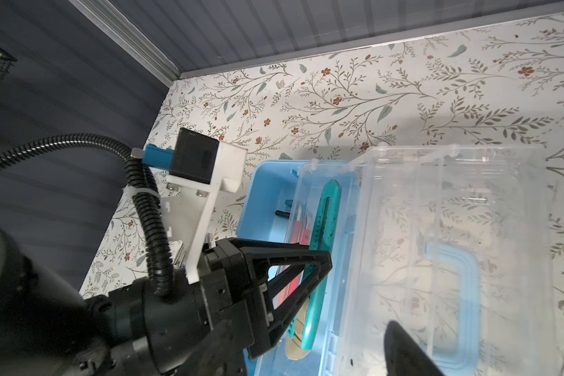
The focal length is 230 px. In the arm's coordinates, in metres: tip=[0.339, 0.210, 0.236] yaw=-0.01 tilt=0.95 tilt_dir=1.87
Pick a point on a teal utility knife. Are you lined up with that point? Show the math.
Teal utility knife: at (326, 215)
Spot straight below the gripper: (378, 318)
Error right in the picture ≈ -0.025 m
Error up in the picture ≈ 0.090 m
Picture right, in the arm's axes = (cos(yaw), sin(yaw)) = (cos(-0.01), sin(-0.01)) = (1.000, -0.010)
Picture up, in the arm's axes = (-sin(yaw), cos(yaw)) = (0.010, 1.000)
Move = error right × picture right + error up × picture up = -0.025 × (1.000, -0.010) + 0.090 × (0.010, 1.000) = (-0.024, 0.090) m
New position = tip + move = (0.339, 0.210) + (-0.024, 0.090) = (0.315, 0.300) m
Length of the move = √((-0.024)² + 0.090²) = 0.093 m
Lined up (within 0.02 m)? 0.093 ≥ 0.02, so no
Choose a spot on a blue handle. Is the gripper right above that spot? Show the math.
Blue handle: at (455, 305)
Spot straight below the gripper: (378, 318)
Error right in the picture ≈ 0.085 m
Error up in the picture ≈ 0.014 m
Picture right, in the arm's axes = (cos(yaw), sin(yaw)) = (cos(-0.01), sin(-0.01)) = (1.000, -0.010)
Picture up, in the arm's axes = (-sin(yaw), cos(yaw)) = (0.010, 1.000)
Move = error right × picture right + error up × picture up = 0.085 × (1.000, -0.010) + 0.014 × (0.010, 1.000) = (0.085, 0.013) m
New position = tip + move = (0.339, 0.210) + (0.085, 0.013) = (0.424, 0.223) m
Length of the move = √(0.085² + 0.013²) = 0.086 m
Lined up (within 0.02 m)? 0.086 ≥ 0.02, so no
